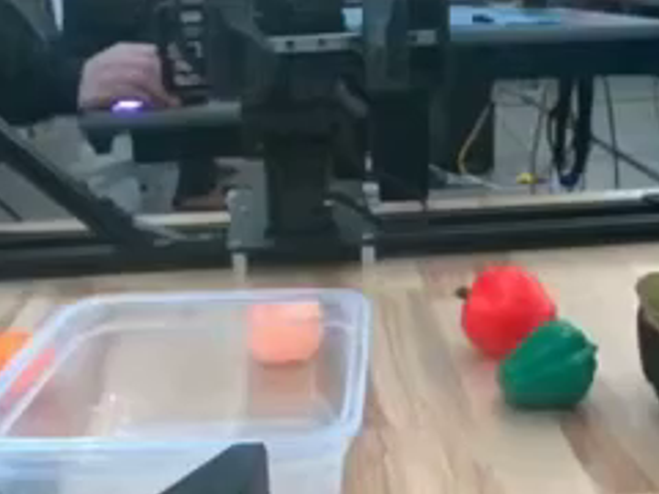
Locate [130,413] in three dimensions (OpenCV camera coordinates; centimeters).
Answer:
(-11.4, 9.6, 51.6)

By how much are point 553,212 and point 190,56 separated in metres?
0.389

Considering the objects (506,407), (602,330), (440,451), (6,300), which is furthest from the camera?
(6,300)

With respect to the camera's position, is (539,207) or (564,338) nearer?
(564,338)

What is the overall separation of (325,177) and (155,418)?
30.2cm

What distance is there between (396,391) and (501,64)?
72.7 centimetres

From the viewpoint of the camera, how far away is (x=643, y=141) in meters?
4.859

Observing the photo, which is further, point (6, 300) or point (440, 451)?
point (6, 300)

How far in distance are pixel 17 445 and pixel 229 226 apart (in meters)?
0.431

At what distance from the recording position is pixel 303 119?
2.377 ft

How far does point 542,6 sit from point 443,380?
1086 mm

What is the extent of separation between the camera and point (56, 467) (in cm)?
34.8

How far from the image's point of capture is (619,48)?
3.900ft

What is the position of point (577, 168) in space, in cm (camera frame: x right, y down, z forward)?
(46.3, -14.4, 164.3)

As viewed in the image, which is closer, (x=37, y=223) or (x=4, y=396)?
(x=4, y=396)

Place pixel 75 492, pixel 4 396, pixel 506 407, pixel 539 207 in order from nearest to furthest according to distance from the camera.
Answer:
1. pixel 75 492
2. pixel 4 396
3. pixel 506 407
4. pixel 539 207

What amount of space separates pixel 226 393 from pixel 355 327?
11.7 cm

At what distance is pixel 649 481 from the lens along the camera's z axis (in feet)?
1.376

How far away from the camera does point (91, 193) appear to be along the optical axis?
747 millimetres

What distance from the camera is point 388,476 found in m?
0.440

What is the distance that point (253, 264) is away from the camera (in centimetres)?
74.9

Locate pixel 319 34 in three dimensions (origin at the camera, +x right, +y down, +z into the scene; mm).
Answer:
(-5, -136, 589)

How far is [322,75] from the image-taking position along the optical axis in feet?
1.949
